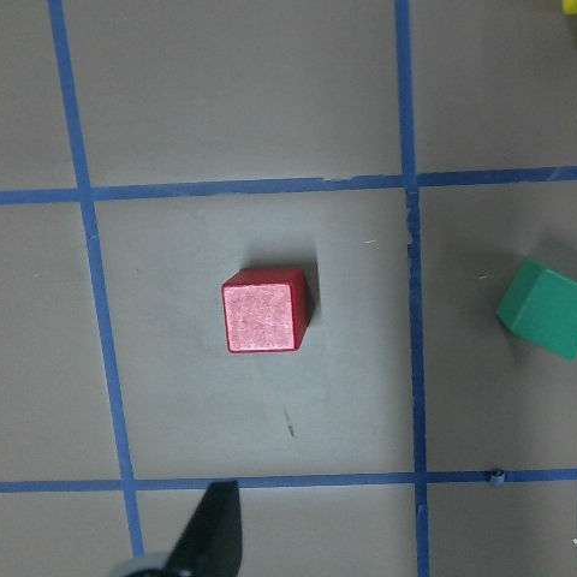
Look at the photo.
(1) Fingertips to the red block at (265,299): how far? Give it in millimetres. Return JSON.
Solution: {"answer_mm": 231}
